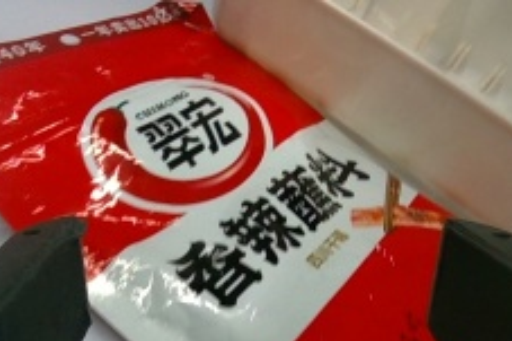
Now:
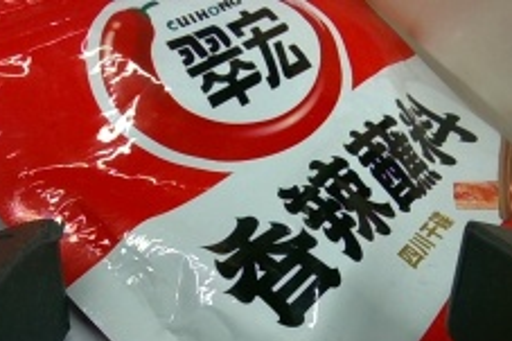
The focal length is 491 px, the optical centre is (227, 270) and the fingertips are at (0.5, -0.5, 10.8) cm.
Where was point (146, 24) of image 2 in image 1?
[121, 117]
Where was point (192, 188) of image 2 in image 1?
[159, 225]
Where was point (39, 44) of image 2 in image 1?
[49, 137]
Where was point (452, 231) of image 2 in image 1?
[349, 243]
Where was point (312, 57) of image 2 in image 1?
[242, 129]
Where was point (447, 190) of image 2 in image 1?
[346, 215]
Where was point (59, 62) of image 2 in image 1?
[63, 148]
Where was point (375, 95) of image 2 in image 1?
[291, 152]
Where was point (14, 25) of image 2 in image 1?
[32, 127]
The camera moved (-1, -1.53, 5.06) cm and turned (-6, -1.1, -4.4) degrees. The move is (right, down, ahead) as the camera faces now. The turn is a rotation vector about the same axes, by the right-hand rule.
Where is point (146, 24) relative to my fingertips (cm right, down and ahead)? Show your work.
Match in image 1: (121, 117)
Lens distortion: small
Without the rotation = (121, 117) rotated by (6, 1.1, 4.4) degrees = (141, 51)
Disparity in y = 51 - 24 = 27 px
Pixels from centre = 51 - 270 = -219 px
Depth = (focal length · move down - pixels from centre · move ahead) / disparity = (491 · (-1.53) - (-219) · 5.06) / 27 = (-751.23 - (-1108.14)) / 27 = 356.91 / 27 = 13.2 cm
Right of the camera = (x - centre x) · depth / focal length = (146 - 227) · 13.2 / 491 = -2.2 cm
Down from the camera = (y - centre y) · depth / focal length = (24 - 270) · 13.2 / 491 = -6.6 cm
From the fingertips = (right, down, depth) - fingertips = (-2.2, -6.6, 13.2) - (0.5, -0.5, 10.8) = (-2.7, -6.1, 2.4) cm
Between the fingers? no
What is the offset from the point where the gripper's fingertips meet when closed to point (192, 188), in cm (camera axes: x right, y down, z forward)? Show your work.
Match in image 1: (159, 225)
Lens distortion: small
Without the rotation = (159, 225) rotated by (6, 1.1, 4.4) degrees = (173, 168)
Disparity in y = 168 - 188 = -20 px
Pixels from centre = 168 - 270 = -102 px
Depth = (focal length · move down - pixels from centre · move ahead) / disparity = (491 · (-1.53) - (-102) · 5.06) / (-20) = (-751.23 - (-516.12)) / (-20) = -235.11 / (-20) = 11.8 cm
Right of the camera = (x - centre x) · depth / focal length = (192 - 227) · 11.8 / 491 = -0.8 cm
Down from the camera = (y - centre y) · depth / focal length = (188 - 270) · 11.8 / 491 = -2.0 cm
From the fingertips = (right, down, depth) - fingertips = (-0.8, -2.0, 11.8) - (0.5, -0.5, 10.8) = (-1.3, -1.5, 1.0) cm
Between the fingers? maybe
